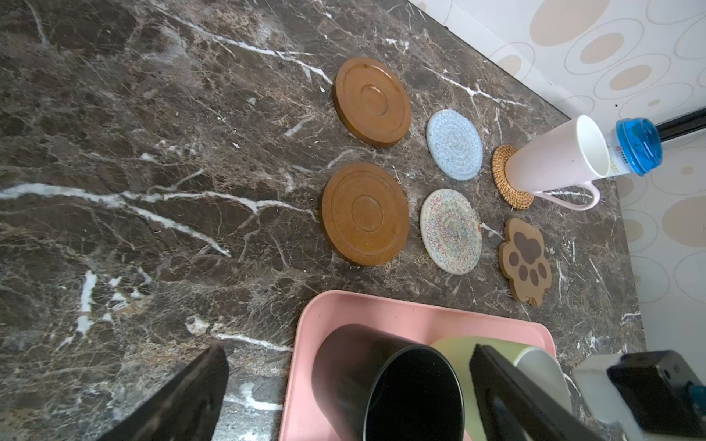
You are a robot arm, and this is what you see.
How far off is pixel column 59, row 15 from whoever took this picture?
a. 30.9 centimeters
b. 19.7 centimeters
b

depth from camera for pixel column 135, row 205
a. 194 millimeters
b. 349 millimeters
a

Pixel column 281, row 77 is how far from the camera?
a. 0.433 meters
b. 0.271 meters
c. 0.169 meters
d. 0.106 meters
b

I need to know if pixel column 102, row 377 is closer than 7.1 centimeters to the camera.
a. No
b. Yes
a

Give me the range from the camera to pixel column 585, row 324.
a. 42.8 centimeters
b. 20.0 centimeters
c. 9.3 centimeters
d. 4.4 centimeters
a

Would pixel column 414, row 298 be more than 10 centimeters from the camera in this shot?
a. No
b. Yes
b

